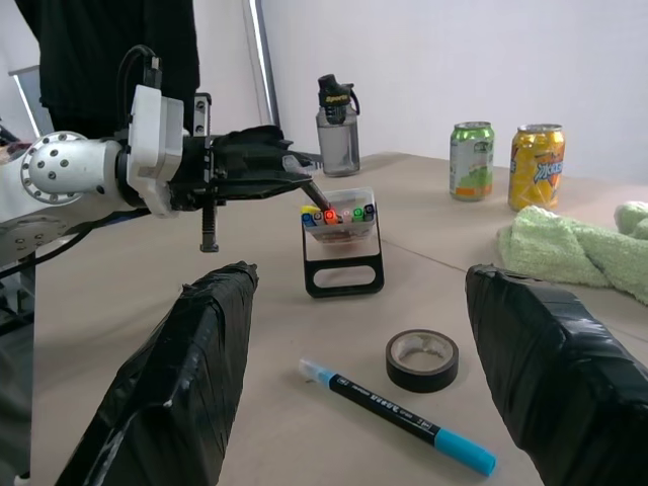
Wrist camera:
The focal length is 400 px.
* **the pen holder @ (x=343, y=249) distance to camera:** 404 millimeters
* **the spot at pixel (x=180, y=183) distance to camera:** 295 millimeters
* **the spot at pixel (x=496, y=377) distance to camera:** 82 millimeters
